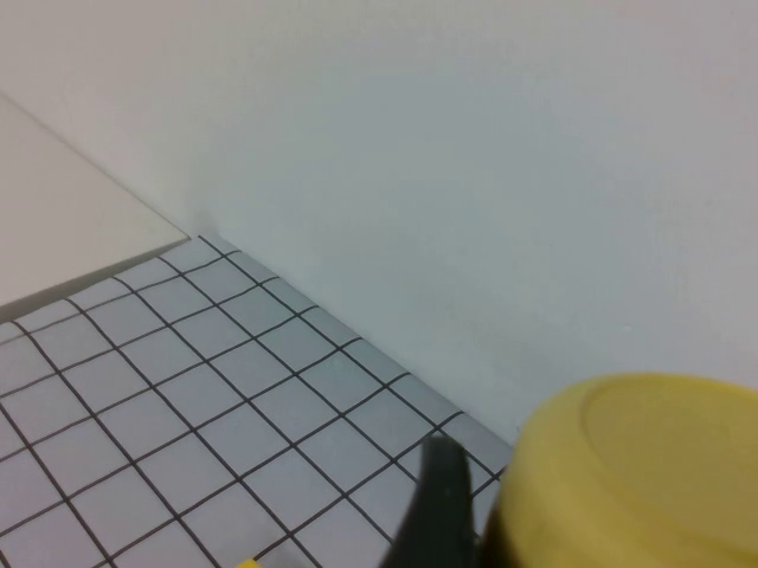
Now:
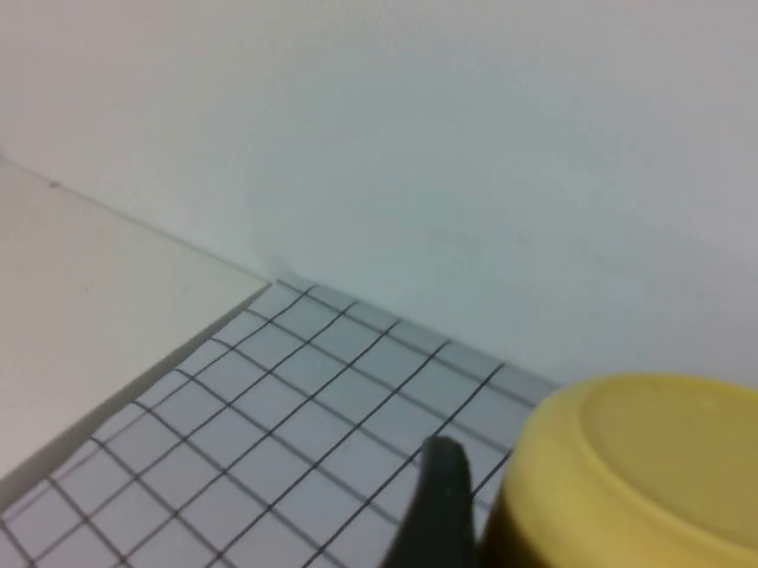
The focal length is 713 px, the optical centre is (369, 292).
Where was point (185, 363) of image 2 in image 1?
[79, 295]
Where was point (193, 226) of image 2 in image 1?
[123, 158]
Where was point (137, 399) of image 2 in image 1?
[19, 319]
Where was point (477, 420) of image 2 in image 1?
[371, 421]
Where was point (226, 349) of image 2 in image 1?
[127, 292]
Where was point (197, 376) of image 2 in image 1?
[88, 312]
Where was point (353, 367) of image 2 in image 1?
[258, 340]
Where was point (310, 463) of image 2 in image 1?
[189, 426]
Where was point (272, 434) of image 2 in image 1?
[156, 389]
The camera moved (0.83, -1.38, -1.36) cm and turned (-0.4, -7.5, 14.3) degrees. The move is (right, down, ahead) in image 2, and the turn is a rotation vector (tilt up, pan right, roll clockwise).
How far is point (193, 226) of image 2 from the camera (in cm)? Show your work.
In image 1: (123, 158)
Lens distortion: small
Without the rotation = (123, 158) rotated by (0.4, 7.5, -14.3) degrees = (198, 209)
Shift in y = 209 - 226 = -17 px
Pixels from centre = 209 - 292 = -83 px
Depth = (focal length * move down - pixels from centre * move ahead) / shift = (713 * (-1.38) - (-83) * (-1.36)) / (-17) = (-983.94 - 112.88) / (-17) = -1096.82 / (-17) = 64.5 cm
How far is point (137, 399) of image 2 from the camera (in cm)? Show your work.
In image 1: (19, 319)
Lens distortion: small
Without the rotation = (19, 319) rotated by (0.4, 7.5, -14.3) degrees = (143, 383)
Shift in y = 383 - 399 = -16 px
Pixels from centre = 383 - 292 = 91 px
Depth = (focal length * move down - pixels from centre * move ahead) / shift = (713 * (-1.38) - 91 * (-1.36)) / (-16) = (-983.94 - (-123.76)) / (-16) = -860.18 / (-16) = 53.8 cm
